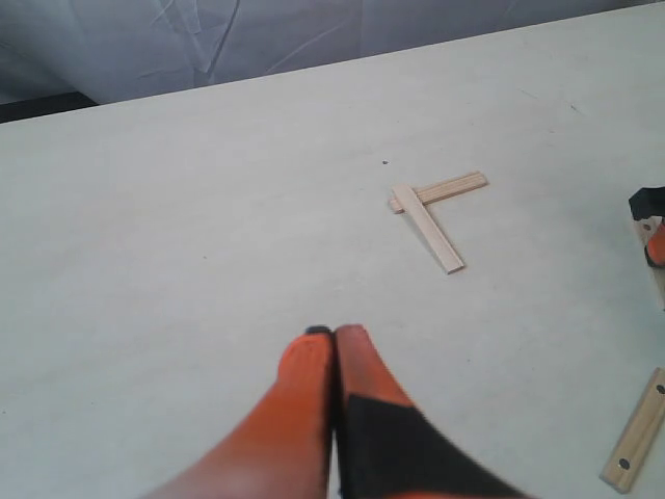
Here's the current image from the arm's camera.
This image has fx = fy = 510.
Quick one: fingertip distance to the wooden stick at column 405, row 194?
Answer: 42.9 cm
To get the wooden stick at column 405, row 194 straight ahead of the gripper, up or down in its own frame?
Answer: down
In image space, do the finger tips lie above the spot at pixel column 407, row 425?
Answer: yes
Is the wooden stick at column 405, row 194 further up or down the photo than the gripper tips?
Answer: up
